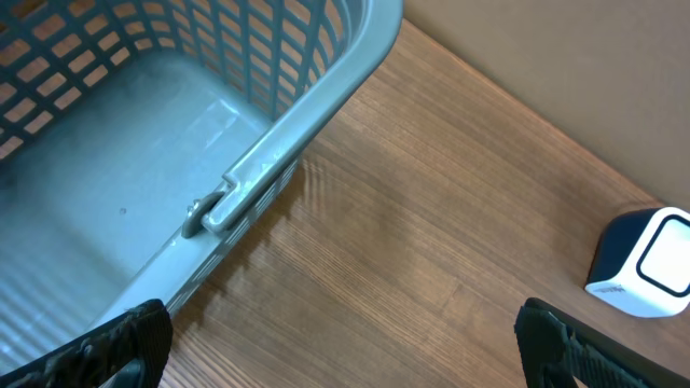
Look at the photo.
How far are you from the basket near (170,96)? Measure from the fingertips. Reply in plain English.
About 39.8 cm straight-line.

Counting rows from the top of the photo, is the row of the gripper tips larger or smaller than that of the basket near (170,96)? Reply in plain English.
The row number is larger for the gripper tips.

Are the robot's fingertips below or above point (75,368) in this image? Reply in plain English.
The robot's fingertips appear above point (75,368) in the image.

